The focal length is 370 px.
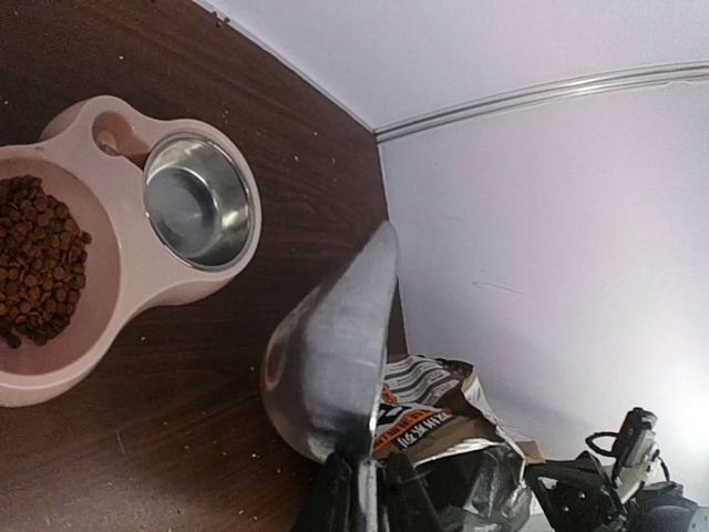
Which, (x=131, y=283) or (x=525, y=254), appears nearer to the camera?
(x=131, y=283)

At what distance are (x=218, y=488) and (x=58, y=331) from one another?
19.8 cm

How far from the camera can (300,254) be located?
0.47 m

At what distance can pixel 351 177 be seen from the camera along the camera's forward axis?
0.66 meters

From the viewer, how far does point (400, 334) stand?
2.503 ft

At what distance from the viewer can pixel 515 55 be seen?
1.899 feet

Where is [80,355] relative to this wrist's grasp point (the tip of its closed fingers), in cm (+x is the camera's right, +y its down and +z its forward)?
(-16.3, -0.8, 7.5)

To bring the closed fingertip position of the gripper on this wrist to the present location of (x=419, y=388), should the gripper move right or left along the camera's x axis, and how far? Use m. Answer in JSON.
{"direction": "right", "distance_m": 0.058}

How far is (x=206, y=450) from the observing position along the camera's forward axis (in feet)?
0.94

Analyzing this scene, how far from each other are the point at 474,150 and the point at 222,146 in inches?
24.58

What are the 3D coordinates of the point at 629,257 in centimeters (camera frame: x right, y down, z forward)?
(53.9, -3.9, 62.4)

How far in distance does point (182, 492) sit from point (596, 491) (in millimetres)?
371

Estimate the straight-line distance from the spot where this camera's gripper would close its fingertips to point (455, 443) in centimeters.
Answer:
18.3

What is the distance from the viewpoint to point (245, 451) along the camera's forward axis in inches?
12.92

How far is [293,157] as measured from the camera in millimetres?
492

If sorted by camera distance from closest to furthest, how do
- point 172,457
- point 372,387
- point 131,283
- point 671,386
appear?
point 372,387 → point 131,283 → point 172,457 → point 671,386

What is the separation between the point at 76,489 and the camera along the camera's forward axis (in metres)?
0.17

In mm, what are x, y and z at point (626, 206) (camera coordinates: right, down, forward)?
(539, -145, 628)

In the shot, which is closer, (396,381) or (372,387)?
(372,387)

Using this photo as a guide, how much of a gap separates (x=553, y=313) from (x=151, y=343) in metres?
0.70

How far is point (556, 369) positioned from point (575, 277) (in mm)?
193

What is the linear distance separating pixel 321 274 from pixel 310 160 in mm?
173

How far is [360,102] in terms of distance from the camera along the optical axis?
2.302 ft

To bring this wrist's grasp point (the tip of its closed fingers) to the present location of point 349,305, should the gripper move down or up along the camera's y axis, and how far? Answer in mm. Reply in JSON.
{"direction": "up", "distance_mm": 45}

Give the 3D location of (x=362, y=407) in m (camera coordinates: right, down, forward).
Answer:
(0.000, 0.031, 0.086)

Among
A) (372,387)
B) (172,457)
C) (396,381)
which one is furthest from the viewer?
(396,381)

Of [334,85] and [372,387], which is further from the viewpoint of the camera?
[334,85]
